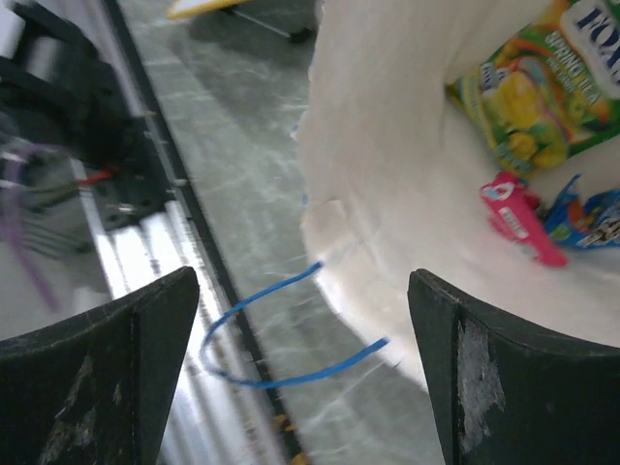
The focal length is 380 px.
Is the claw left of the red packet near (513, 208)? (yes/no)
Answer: Yes.
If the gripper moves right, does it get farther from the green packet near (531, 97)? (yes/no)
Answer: No.
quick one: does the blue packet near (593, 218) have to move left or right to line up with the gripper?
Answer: left
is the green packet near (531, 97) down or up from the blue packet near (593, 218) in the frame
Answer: up
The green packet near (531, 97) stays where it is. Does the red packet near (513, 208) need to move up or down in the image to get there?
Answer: up
